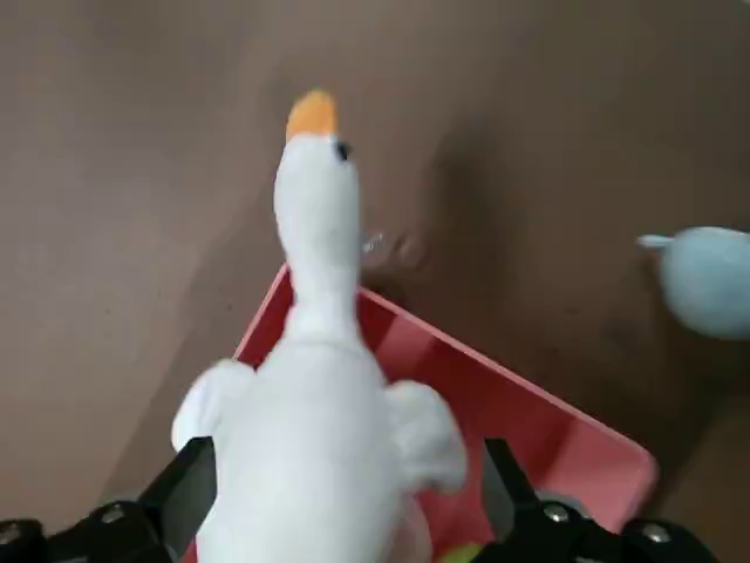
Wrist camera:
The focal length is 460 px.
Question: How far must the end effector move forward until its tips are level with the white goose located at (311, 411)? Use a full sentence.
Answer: Along the gripper's pointing direction, the white goose located at (311, 411) lies ahead of the fingertips by 41 millimetres.

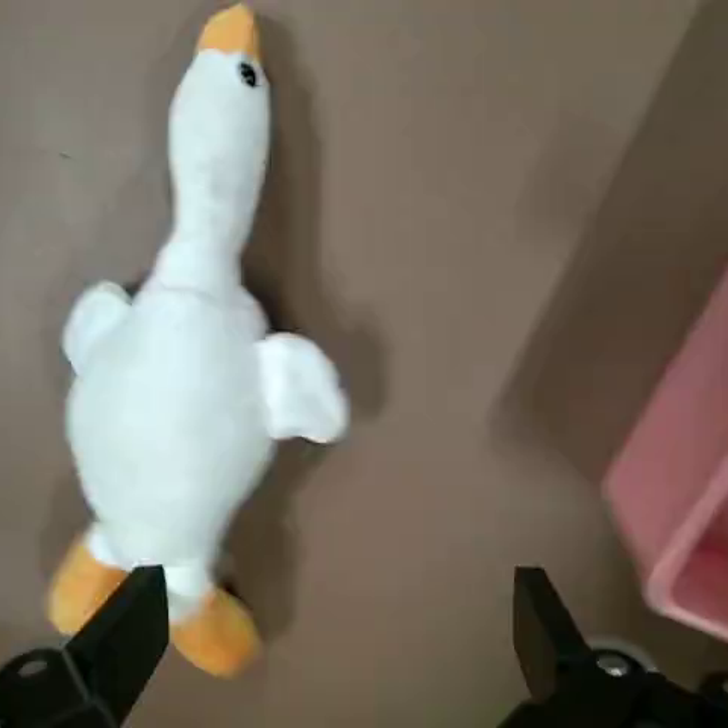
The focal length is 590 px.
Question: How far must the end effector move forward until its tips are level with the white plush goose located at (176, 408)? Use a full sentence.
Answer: Along the gripper's pointing direction, the white plush goose located at (176, 408) lies ahead of the fingertips by 118 millimetres.

